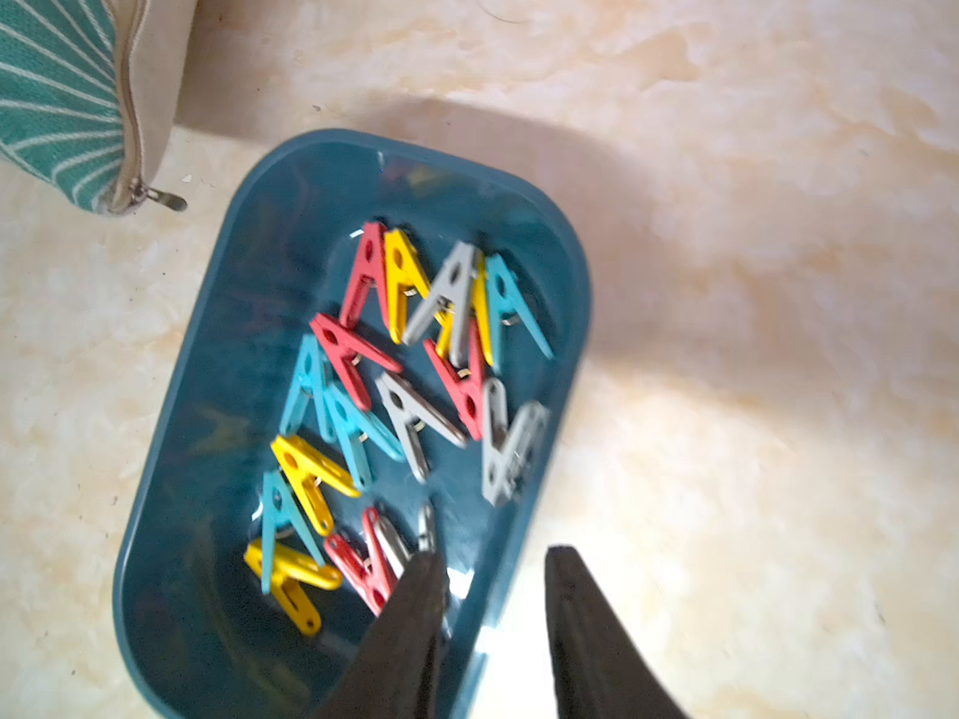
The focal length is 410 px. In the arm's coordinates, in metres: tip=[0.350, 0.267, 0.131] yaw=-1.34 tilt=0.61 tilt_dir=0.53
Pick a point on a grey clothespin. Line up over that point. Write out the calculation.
Grey clothespin: at (511, 454)
Where the gripper would land: (532, 516)
Offset right in the picture: about -0.014 m
Offset up in the picture: about 0.018 m
Picture right, in the arm's axes = (cos(yaw), sin(yaw)) = (cos(-1.34), sin(-1.34)) = (0.229, -0.973)
Picture up, in the arm's axes = (-sin(yaw), cos(yaw)) = (0.973, 0.229)
Move = offset right * picture right + offset up * picture up = -0.014 * (0.229, -0.973) + 0.018 * (0.973, 0.229) = (0.014, 0.018) m
Target = tip + move = (0.350, 0.267) + (0.014, 0.018) = (0.364, 0.285) m
Length of the move = sqrt(0.014^2 + 0.018^2) = 0.023 m
Already lined up (within 0.02 m)? 0.023 >= 0.02, so no
